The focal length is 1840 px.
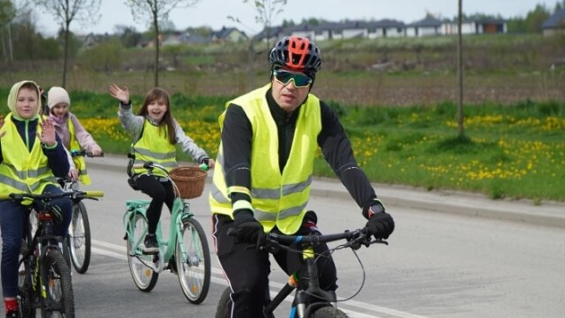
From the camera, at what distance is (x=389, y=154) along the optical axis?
3097 cm

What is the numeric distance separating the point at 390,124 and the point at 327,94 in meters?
21.2

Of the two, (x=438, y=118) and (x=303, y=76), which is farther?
(x=438, y=118)

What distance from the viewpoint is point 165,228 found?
810 inches

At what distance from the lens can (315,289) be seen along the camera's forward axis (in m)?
7.35

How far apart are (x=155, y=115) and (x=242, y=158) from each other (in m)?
7.42

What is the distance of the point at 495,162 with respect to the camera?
27730 millimetres

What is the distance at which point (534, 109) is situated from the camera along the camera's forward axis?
41069 mm

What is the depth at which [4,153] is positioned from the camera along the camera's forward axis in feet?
38.6

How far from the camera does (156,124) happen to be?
15059mm

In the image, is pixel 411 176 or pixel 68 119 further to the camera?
pixel 411 176

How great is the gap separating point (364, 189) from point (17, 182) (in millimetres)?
4657

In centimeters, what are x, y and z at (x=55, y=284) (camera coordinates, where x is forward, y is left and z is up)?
(1090, 135, -75)

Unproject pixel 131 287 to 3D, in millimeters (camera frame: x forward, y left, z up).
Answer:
(15336, 1267, -1073)

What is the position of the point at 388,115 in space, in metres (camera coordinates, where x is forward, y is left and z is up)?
(43.99, -2.54, 1.05)

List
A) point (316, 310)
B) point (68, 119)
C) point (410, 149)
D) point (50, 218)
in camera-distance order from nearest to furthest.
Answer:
point (316, 310) < point (50, 218) < point (68, 119) < point (410, 149)

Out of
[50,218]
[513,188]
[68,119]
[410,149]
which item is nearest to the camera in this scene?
[50,218]

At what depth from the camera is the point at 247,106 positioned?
7.86 meters

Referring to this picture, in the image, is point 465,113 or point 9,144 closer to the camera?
point 9,144

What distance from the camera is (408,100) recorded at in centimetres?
5646

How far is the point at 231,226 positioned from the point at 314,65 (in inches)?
34.9

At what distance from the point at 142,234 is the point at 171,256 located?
2.23 feet

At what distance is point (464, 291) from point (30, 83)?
14.1 ft
